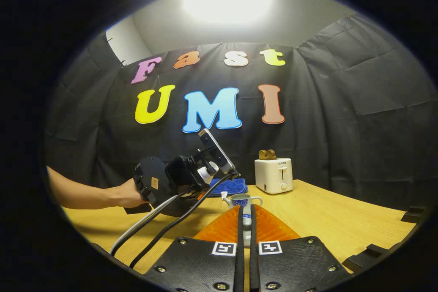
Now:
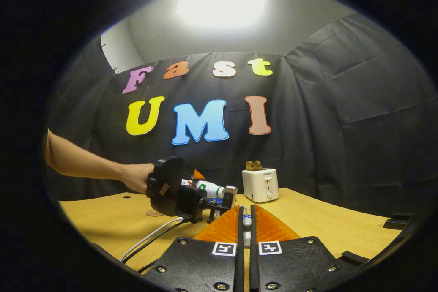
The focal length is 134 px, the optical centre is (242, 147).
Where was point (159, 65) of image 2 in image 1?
[169, 56]
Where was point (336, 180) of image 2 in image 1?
[350, 173]
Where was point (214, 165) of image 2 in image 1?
[225, 153]
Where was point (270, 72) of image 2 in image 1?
[283, 62]
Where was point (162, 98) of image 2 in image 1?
[172, 86]
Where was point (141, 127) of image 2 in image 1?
[151, 115]
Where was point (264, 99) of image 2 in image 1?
[277, 89]
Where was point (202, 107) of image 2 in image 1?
[214, 95]
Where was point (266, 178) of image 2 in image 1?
[281, 168]
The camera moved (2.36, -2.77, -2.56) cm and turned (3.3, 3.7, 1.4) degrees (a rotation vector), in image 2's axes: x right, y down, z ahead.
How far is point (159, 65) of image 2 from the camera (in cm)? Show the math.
In image 1: (169, 56)
Lens distortion: too large to triangulate
Depth ≈ 90.5 cm
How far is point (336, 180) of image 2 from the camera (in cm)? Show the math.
In image 1: (350, 173)
Lens distortion: too large to triangulate
Depth ≈ 55.3 cm
